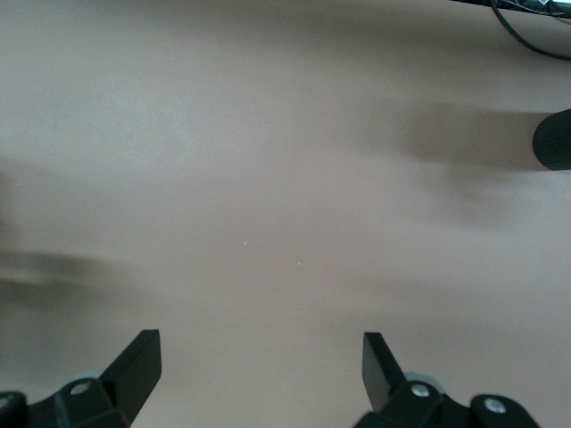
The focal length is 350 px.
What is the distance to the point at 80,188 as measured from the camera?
23.52 inches

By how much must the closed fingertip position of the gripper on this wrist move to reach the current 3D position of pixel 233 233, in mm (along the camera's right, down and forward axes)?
(-83, -29, 433)

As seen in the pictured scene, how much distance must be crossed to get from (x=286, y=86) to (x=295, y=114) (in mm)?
49

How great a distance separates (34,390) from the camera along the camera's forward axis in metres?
0.629

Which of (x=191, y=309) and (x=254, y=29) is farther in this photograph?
(x=191, y=309)

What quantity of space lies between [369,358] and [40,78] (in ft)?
2.302

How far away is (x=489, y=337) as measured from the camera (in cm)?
59.9

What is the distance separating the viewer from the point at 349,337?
23.85 inches

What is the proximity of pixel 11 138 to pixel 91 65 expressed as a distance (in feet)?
0.627

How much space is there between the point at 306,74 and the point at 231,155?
18.4cm

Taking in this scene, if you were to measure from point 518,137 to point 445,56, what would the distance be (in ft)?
0.599

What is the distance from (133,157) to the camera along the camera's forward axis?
59.1cm

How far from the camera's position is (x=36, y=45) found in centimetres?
58.0

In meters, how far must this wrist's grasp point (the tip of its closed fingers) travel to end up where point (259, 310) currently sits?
0.457

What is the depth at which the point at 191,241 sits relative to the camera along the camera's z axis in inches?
23.60

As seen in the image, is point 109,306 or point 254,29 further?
point 109,306

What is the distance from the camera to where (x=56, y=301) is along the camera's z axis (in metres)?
0.615

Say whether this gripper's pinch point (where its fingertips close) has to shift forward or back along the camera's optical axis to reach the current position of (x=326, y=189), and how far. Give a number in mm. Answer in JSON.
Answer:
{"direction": "forward", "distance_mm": 423}

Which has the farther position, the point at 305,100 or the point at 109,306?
the point at 109,306

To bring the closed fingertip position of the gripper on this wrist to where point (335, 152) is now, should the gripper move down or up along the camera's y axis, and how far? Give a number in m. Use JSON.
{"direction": "up", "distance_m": 0.166}

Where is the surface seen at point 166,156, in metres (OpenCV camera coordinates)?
(-0.208, -0.101, 0.589)

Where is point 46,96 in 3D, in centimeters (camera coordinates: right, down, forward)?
(-41.3, -20.4, 58.6)

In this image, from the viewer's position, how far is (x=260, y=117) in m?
0.580

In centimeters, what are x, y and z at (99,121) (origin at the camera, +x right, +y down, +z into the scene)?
(-32.3, -16.1, 58.7)

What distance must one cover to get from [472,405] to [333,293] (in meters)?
0.509
